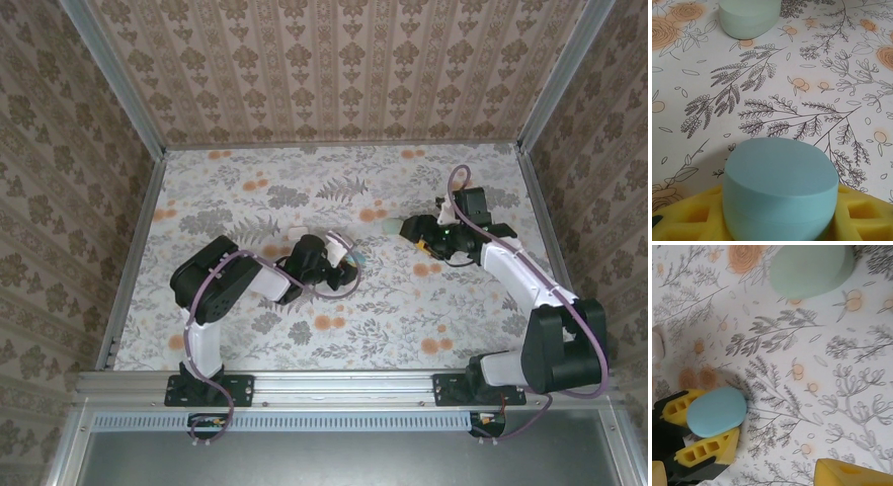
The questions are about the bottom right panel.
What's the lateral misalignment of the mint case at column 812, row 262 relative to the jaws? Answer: right 5.1 cm
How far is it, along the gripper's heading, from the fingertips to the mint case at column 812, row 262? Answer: 11.7 cm
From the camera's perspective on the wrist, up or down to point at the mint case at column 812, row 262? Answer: up
